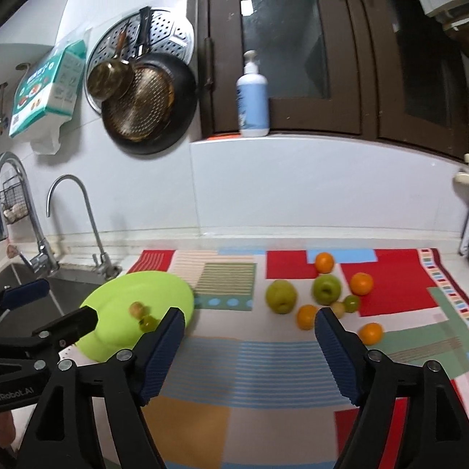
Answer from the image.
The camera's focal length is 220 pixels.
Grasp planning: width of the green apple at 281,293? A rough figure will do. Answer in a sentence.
The real width of the green apple at 281,293 is roughly 5 cm.
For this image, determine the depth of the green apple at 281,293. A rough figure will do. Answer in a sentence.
From the lens, the green apple at 281,293 is about 31 cm away.
